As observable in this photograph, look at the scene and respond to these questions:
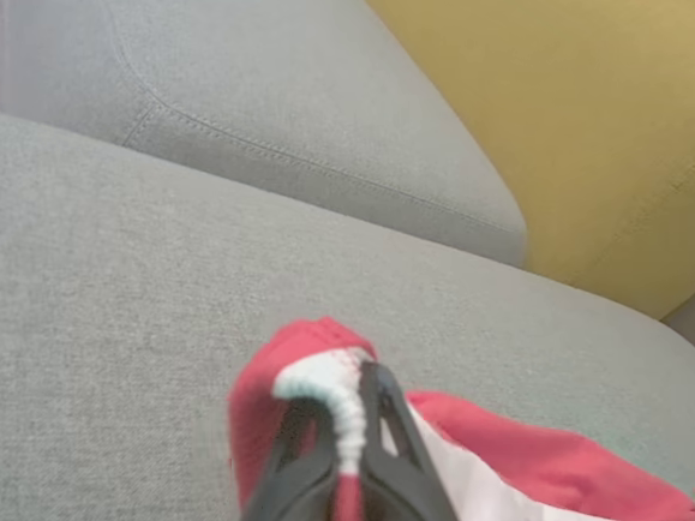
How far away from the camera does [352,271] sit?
0.340 metres

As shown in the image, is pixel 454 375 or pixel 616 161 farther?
pixel 616 161

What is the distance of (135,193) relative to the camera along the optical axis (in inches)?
11.39

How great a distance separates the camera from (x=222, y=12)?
60.1 centimetres

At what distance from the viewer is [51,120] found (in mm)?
510

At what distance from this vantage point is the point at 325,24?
2.444 ft

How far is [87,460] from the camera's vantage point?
16.7 cm

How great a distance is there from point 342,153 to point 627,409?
0.332 m

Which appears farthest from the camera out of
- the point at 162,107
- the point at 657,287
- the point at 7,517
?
the point at 657,287

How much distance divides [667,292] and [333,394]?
0.922m

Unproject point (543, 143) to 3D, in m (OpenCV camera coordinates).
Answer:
(0.274, -0.162, 0.847)

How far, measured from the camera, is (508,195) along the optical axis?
78.6cm

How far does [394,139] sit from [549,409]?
1.230 feet

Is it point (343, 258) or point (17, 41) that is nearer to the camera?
point (343, 258)

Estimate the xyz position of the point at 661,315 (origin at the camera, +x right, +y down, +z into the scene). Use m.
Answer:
(0.500, 0.086, 0.922)

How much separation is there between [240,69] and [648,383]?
0.438 meters

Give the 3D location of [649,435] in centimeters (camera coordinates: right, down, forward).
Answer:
(20.8, 11.9, 38.8)

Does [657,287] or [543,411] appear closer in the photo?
[543,411]

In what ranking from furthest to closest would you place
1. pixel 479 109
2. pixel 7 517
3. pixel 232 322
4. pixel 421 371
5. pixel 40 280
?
pixel 479 109 → pixel 421 371 → pixel 232 322 → pixel 40 280 → pixel 7 517

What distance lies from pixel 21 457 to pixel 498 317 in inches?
12.21

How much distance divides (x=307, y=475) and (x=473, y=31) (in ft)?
3.387

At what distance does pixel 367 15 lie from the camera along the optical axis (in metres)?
0.986

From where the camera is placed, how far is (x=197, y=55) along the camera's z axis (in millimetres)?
520
